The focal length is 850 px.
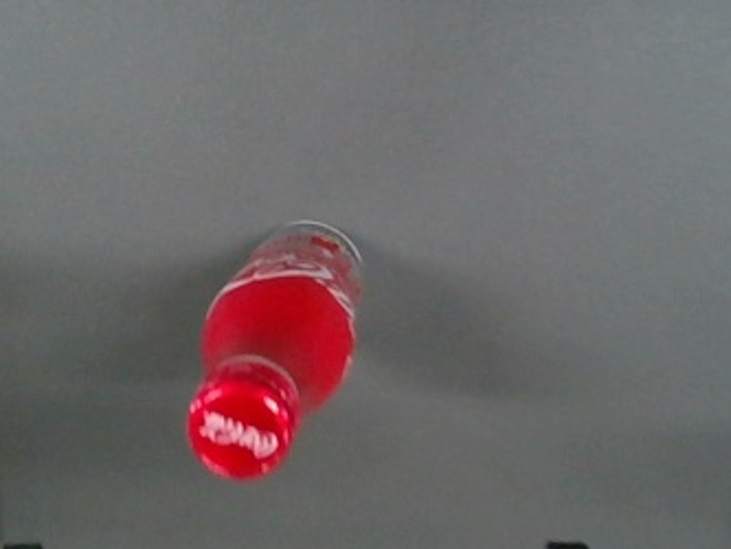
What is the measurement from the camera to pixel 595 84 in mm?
380

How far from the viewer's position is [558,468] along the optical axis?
414 millimetres

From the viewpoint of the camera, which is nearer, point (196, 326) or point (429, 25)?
point (429, 25)

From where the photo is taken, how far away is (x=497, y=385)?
40.6cm

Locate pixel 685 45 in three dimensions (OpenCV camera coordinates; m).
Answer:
(0.142, -0.102, 0.377)

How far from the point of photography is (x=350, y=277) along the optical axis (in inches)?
13.77

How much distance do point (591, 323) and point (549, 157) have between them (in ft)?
0.266

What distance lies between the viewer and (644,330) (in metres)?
0.401

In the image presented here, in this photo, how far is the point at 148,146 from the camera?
383 millimetres

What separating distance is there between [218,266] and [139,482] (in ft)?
0.382

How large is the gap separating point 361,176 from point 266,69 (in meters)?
0.064

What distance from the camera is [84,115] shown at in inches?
14.98

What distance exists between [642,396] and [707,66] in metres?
0.155

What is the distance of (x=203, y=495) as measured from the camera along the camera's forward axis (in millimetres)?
416

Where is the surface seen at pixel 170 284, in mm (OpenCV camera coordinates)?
(-92, 5, 396)

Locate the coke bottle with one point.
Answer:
[268, 361]

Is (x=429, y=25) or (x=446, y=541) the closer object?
(x=429, y=25)

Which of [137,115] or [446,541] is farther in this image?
[446,541]
